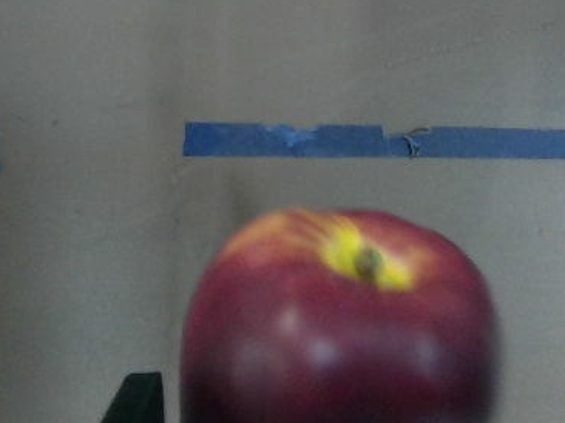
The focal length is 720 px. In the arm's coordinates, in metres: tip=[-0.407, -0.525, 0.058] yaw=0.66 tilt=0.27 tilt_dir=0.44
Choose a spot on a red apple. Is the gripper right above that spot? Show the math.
Red apple: pixel (341, 341)
Where the gripper would land: (326, 330)
Gap right in the image ≈ 0.004 m
Gap up in the image ≈ -0.003 m
Image right, in the arm's axes = (cos(yaw), sin(yaw)) = (cos(0.66), sin(0.66)) = (0.790, 0.613)
Image up, in the arm's axes = (-sin(yaw), cos(yaw)) = (-0.613, 0.790)
Move = gap right × image right + gap up × image up = 0.004 × (0.790, 0.613) + (-0.003) × (-0.613, 0.790) = (0.005, 0.000) m
Target = tip + move = (-0.407, -0.525) + (0.005, 0.000) = (-0.402, -0.525) m
Length of the move = √(0.005² + 0.000²) = 0.005 m
Lined up (within 0.02 m)? 0.005 < 0.02, so yes
